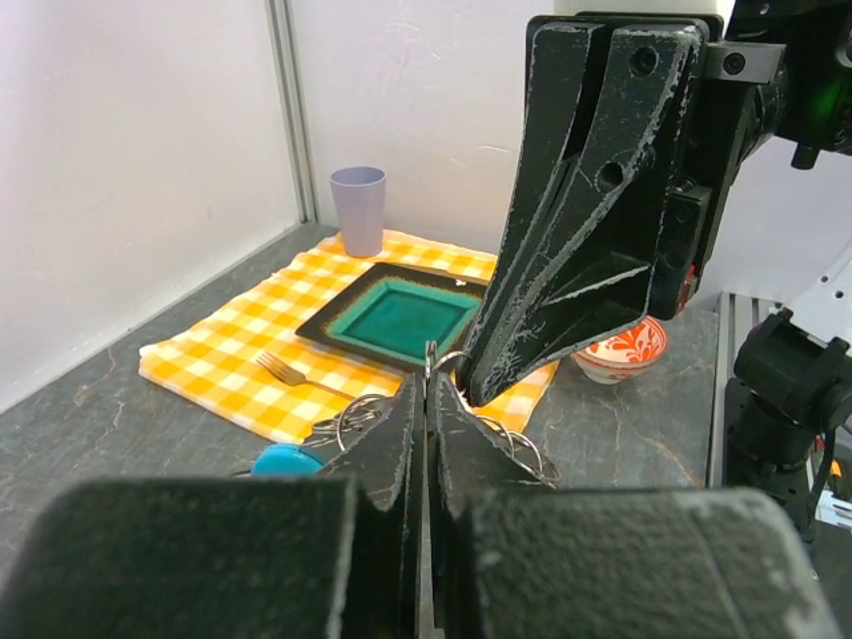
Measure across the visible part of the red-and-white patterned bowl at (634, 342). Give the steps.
Actual size ≈ 10.3 cm
Edge pixels: (586, 374), (665, 334)
Size in the image = √((665 - 586)² + (374 - 334)²) = 89 px
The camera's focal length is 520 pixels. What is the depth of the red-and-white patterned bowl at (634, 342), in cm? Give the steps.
Distance = focal length · actual size / size in the image = 520 · 10.3 / 89 = 60.2 cm
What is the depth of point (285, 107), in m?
0.888
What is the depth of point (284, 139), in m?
0.910
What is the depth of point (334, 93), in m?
0.861
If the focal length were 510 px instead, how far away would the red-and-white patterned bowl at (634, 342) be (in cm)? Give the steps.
Distance = focal length · actual size / size in the image = 510 · 10.3 / 89 = 59.0 cm
